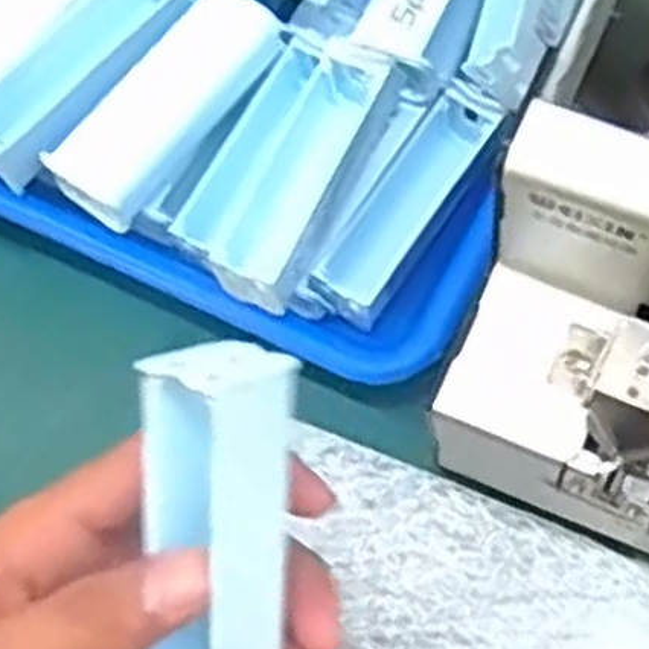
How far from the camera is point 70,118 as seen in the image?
0.430m

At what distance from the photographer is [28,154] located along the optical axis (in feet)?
1.416

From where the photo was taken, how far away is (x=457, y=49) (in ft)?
1.420

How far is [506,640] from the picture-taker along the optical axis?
0.390 m

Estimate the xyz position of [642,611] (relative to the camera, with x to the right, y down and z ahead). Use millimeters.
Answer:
(117, 106, 386)

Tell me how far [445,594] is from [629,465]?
0.333 ft

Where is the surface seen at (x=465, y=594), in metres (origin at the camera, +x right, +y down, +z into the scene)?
(0.053, 0.101, 0.398)

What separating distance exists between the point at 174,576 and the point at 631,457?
14.7 centimetres

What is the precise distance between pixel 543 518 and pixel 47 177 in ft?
0.773

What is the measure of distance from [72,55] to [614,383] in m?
0.255

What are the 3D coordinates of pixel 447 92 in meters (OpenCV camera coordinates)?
(0.049, -0.091, 0.436)

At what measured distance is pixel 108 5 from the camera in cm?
45.1

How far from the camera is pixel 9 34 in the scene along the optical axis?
45.4cm

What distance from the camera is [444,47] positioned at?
43.0 cm

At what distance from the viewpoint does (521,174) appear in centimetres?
30.4

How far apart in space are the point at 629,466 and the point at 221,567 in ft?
0.449

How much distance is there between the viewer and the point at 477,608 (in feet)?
1.298

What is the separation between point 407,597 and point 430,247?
5.40 inches
